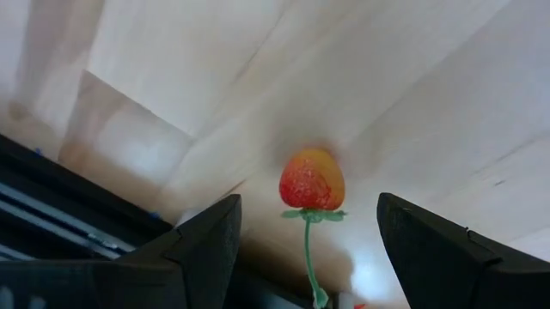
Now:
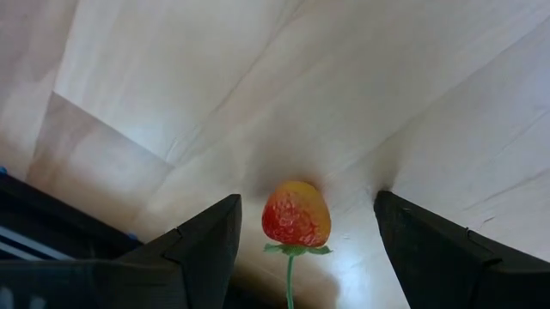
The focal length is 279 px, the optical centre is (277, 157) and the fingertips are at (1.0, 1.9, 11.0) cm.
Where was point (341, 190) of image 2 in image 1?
[353, 156]
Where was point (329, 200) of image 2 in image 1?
[342, 167]
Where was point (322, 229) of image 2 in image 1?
[337, 191]
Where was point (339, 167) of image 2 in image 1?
[350, 134]
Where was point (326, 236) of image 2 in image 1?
[341, 199]
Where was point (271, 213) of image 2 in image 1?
[288, 179]
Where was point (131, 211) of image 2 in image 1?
[154, 189]
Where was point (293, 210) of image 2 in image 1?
[309, 174]
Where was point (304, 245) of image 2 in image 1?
[320, 207]
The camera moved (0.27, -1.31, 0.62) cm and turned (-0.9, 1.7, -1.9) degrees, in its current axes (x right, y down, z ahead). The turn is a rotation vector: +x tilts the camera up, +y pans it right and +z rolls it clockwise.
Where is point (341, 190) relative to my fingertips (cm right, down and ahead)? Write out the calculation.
In image 1: (353, 156)
Lens distortion: small
Corrected for the turn = (353, 156) rotated by (0.9, -1.7, 1.9) degrees = (344, 154)
Shift in y = 154 - 190 = -36 px
Pixels from centre = 154 - 157 = -3 px
Depth = (focal length * move down - pixels from centre * move ahead) / shift = (279 * (-1.31) - (-3) * 0.62) / (-36) = (-365.49 - (-1.86)) / (-36) = -363.63 / (-36) = 10.1 cm
Right of the camera = (x - centre x) * depth / focal length = (341 - 277) * 10.1 / 279 = 2.3 cm
Down from the camera = (y - centre y) * depth / focal length = (190 - 157) * 10.1 / 279 = 1.2 cm
Offset = (right, down, depth) - fingertips = (2.3, 1.2, 10.1) - (1.0, 1.9, 11.0) = (1.3, -0.7, -0.9) cm
Would the fingertips close on that exact spot? yes
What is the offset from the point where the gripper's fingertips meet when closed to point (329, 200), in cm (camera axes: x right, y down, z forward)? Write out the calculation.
In image 1: (342, 167)
Lens distortion: small
Corrected for the turn = (342, 167) rotated by (0.9, -1.7, 1.9) degrees = (333, 165)
Shift in y = 165 - 200 = -35 px
Pixels from centre = 165 - 157 = 8 px
Depth = (focal length * move down - pixels from centre * move ahead) / shift = (279 * (-1.31) - 8 * 0.62) / (-35) = (-365.49 - 4.96) / (-35) = -370.45 / (-35) = 10.6 cm
Right of the camera = (x - centre x) * depth / focal length = (329 - 277) * 10.6 / 279 = 2.0 cm
Down from the camera = (y - centre y) * depth / focal length = (200 - 157) * 10.6 / 279 = 1.6 cm
Offset = (right, down, depth) - fingertips = (2.0, 1.6, 10.6) - (1.0, 1.9, 11.0) = (1.0, -0.3, -0.4) cm
Would the fingertips close on that exact spot? yes
